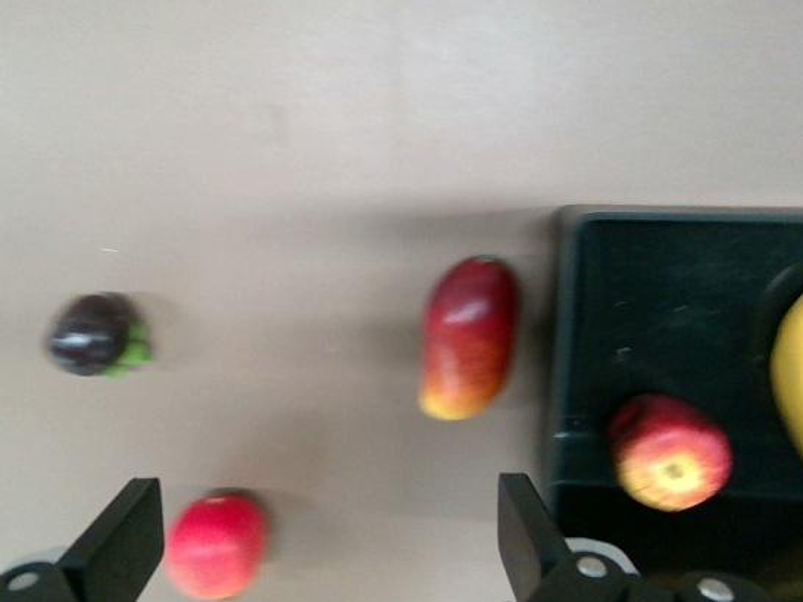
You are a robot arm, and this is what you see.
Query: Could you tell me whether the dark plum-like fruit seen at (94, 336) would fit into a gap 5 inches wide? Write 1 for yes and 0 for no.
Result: 1
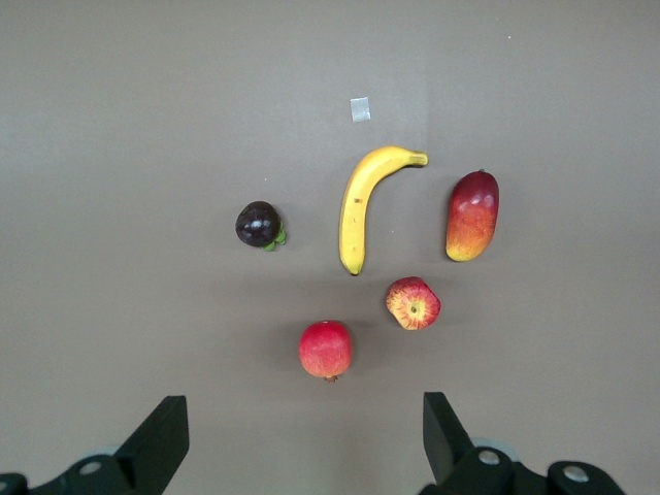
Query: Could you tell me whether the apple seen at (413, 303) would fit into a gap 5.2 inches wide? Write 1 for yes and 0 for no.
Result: 1
